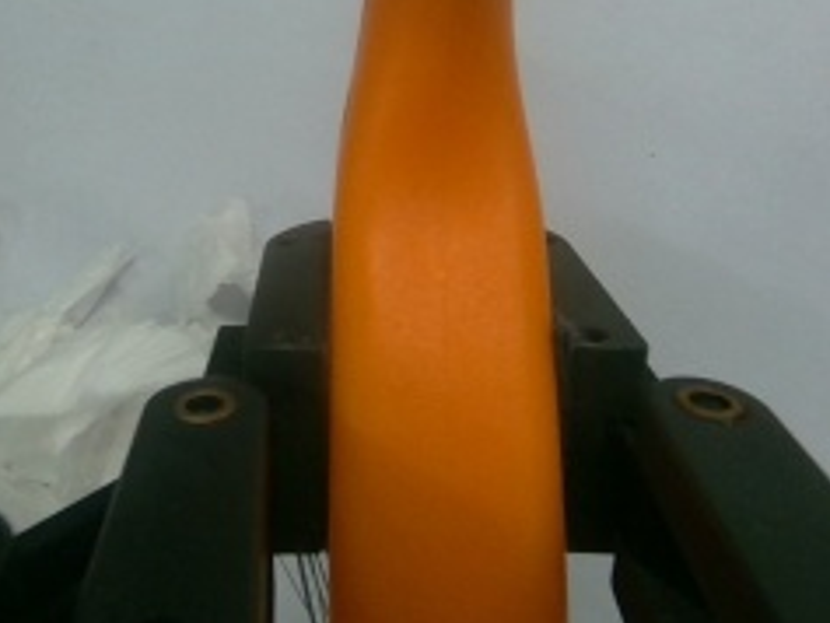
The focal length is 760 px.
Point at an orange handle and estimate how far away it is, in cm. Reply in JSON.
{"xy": [443, 477], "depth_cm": 7.1}
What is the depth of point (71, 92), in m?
0.281
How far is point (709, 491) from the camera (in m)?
0.060
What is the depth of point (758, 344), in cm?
18.3
